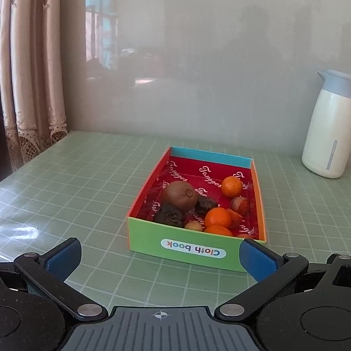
1. Ignore everything else; how wide is the brown kiwi @ <180, 196>?
[A] 26 mm
[B] 50 mm
B
2. the shallow open cardboard box @ <196, 251> or the green tabletop @ <64, 191> nearer to camera
[A] the shallow open cardboard box
[B] the green tabletop
A
3. what is distance of the fruits @ <214, 215> to the camera
[A] 315 mm
[B] 206 mm
A
